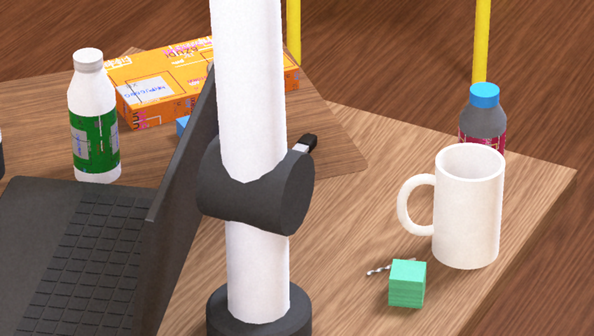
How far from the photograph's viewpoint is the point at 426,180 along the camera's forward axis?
1.634 m

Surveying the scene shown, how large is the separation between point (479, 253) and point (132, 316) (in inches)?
13.45

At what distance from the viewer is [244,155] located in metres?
1.434

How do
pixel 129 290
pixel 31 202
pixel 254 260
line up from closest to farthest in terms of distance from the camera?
pixel 254 260 < pixel 129 290 < pixel 31 202

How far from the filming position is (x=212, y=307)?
1.558 metres

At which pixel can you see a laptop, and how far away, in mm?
[98, 244], 1676 mm

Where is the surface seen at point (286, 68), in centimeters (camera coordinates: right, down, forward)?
(-1.2, -11.3, 192.6)

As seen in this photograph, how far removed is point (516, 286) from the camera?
9.405 feet

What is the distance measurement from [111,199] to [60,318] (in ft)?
0.634

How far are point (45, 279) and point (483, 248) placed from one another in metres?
0.422

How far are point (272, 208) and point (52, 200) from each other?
14.76 inches

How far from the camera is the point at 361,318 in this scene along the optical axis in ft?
5.246

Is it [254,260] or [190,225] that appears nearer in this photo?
[254,260]

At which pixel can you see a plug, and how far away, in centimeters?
(306,143), 182.5 centimeters

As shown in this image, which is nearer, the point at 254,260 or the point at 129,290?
the point at 254,260

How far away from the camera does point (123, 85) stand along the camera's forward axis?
189.7 cm

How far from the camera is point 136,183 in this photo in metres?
1.787

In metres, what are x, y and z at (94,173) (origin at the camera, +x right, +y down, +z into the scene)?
(-0.211, 0.006, 1.776)

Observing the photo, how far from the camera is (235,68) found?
1.382 meters
